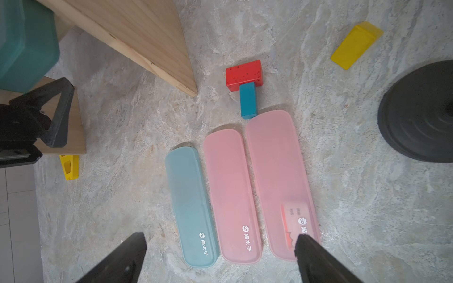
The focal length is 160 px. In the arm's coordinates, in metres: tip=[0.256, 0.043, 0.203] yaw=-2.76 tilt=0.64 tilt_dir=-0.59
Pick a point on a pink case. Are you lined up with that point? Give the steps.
Pink case: at (230, 188)
Going straight down, the gripper lands at: (264, 186)
Error right in the picture ~ -0.061 m
Error up in the picture ~ -0.007 m
Picture right, in the arm's axes = (cos(yaw), sin(yaw)) = (cos(-2.76), sin(-2.76)) = (-0.928, -0.372)
Picture up, in the arm's axes = (-sin(yaw), cos(yaw)) = (0.372, -0.928)
Move = error right * picture right + error up * picture up = -0.061 * (-0.928, -0.372) + (-0.007) * (0.372, -0.928) = (0.054, 0.029) m
New position = tip + move = (0.256, 0.043) + (0.054, 0.029) = (0.310, 0.072) m
Length of the move = sqrt(0.054**2 + 0.029**2) = 0.061 m
Lined up (within 0.02 m)? 0.061 >= 0.02, so no
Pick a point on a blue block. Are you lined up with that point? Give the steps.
Blue block: at (249, 112)
Going straight down, the gripper lands at: (264, 186)
Error right in the picture ~ -0.021 m
Error up in the picture ~ 0.115 m
Picture right, in the arm's axes = (cos(yaw), sin(yaw)) = (cos(-2.76), sin(-2.76)) = (-0.928, -0.372)
Picture up, in the arm's axes = (-sin(yaw), cos(yaw)) = (0.372, -0.928)
Move = error right * picture right + error up * picture up = -0.021 * (-0.928, -0.372) + 0.115 * (0.372, -0.928) = (0.062, -0.099) m
New position = tip + move = (0.256, 0.043) + (0.062, -0.099) = (0.318, -0.056) m
Length of the move = sqrt(0.062**2 + (-0.099)**2) = 0.117 m
Lined up (within 0.02 m)? 0.117 >= 0.02, so no
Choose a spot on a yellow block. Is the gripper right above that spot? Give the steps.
Yellow block: at (365, 33)
Going straight down, the gripper lands at: (264, 186)
Error right in the picture ~ 0.130 m
Error up in the picture ~ 0.193 m
Picture right, in the arm's axes = (cos(yaw), sin(yaw)) = (cos(-2.76), sin(-2.76)) = (-0.928, -0.372)
Picture up, in the arm's axes = (-sin(yaw), cos(yaw)) = (0.372, -0.928)
Move = error right * picture right + error up * picture up = 0.130 * (-0.928, -0.372) + 0.193 * (0.372, -0.928) = (-0.049, -0.227) m
New position = tip + move = (0.256, 0.043) + (-0.049, -0.227) = (0.207, -0.184) m
Length of the move = sqrt((-0.049)**2 + (-0.227)**2) = 0.232 m
Lined up (within 0.02 m)? 0.232 >= 0.02, so no
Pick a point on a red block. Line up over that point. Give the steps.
Red block: at (243, 74)
Going straight down, the gripper lands at: (264, 186)
Error right in the picture ~ -0.030 m
Error up in the picture ~ 0.173 m
Picture right, in the arm's axes = (cos(yaw), sin(yaw)) = (cos(-2.76), sin(-2.76)) = (-0.928, -0.372)
Picture up, in the arm's axes = (-sin(yaw), cos(yaw)) = (0.372, -0.928)
Move = error right * picture right + error up * picture up = -0.030 * (-0.928, -0.372) + 0.173 * (0.372, -0.928) = (0.092, -0.149) m
New position = tip + move = (0.256, 0.043) + (0.092, -0.149) = (0.348, -0.106) m
Length of the move = sqrt(0.092**2 + (-0.149)**2) = 0.175 m
Lined up to begin with (within 0.02 m)? 0.175 >= 0.02, so no
